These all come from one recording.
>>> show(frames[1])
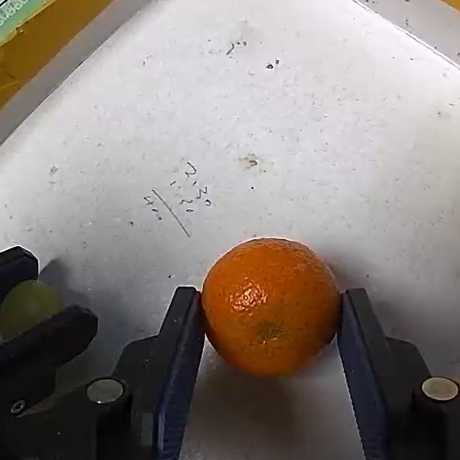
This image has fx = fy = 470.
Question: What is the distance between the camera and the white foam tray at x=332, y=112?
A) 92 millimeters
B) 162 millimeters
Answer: B) 162 millimeters

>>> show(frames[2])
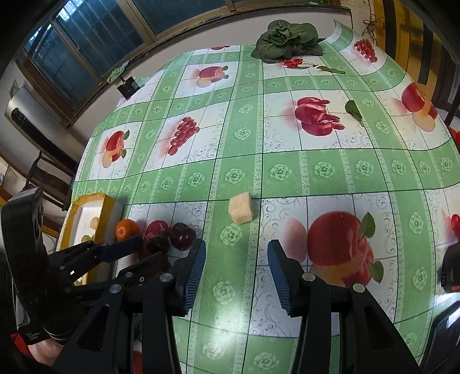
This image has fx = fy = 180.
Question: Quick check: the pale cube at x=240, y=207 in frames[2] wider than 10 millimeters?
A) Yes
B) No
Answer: A) Yes

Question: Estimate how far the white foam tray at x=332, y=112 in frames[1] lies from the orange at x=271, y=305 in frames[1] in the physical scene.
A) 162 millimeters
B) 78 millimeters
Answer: B) 78 millimeters

